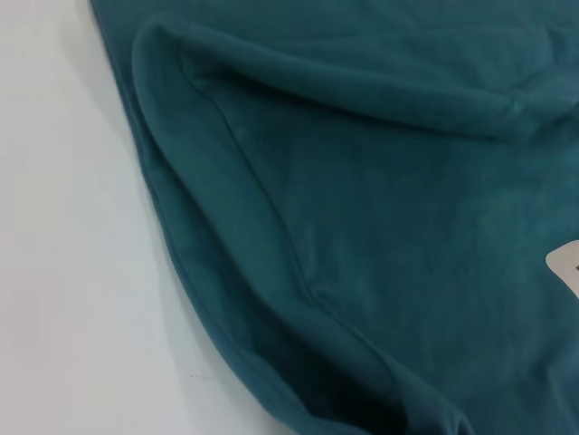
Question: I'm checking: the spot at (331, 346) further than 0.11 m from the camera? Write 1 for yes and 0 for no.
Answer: 1

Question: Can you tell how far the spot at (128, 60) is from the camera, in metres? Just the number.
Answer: 0.241

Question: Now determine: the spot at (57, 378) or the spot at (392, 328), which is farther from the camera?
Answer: spot at (392, 328)

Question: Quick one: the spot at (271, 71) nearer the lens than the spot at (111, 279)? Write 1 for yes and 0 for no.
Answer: 0

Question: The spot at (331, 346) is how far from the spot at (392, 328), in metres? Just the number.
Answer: 0.030

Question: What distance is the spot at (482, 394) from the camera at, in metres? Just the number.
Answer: 0.227

